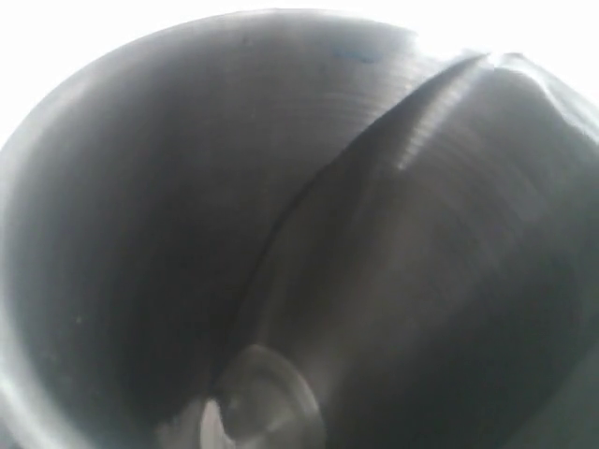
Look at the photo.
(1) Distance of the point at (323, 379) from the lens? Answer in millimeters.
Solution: The depth is 84 millimetres.
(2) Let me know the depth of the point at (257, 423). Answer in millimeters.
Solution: 66 millimetres, roughly.
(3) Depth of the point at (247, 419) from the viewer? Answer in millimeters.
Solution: The depth is 67 millimetres.
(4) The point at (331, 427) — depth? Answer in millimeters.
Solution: Roughly 64 millimetres.
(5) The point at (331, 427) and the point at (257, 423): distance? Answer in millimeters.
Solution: Somewhere around 10 millimetres.
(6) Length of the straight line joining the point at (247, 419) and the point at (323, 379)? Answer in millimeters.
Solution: About 21 millimetres apart.
